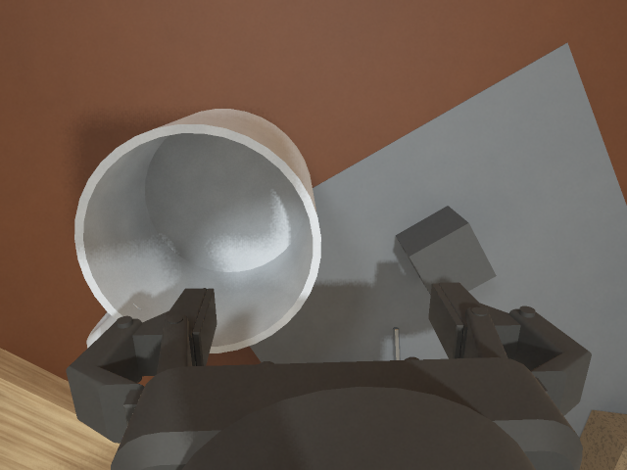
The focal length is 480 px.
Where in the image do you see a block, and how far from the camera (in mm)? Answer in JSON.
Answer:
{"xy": [446, 251], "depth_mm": 227}

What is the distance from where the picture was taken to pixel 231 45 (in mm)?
224

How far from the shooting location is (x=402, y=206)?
25.2cm

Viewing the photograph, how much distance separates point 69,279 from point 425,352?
0.205 m

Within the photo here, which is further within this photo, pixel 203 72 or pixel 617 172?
pixel 617 172

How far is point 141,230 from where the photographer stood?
0.751ft

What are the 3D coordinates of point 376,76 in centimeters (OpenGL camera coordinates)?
(3.1, 7.7, -23.2)

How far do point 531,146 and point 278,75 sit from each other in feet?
0.437

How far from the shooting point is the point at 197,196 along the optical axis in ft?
0.792

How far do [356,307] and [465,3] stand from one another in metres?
0.164

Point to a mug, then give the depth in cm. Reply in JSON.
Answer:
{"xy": [202, 225], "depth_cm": 24.7}

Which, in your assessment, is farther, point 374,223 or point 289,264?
point 374,223

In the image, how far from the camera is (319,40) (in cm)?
22.5

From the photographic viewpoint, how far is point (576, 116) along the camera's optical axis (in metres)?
0.241

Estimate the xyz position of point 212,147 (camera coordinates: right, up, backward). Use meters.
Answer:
(-0.050, 0.043, -0.234)

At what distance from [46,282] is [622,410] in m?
0.353

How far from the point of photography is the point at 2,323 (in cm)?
26.4

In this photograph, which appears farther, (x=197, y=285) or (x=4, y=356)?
(x=4, y=356)

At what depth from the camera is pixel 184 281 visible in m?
0.231
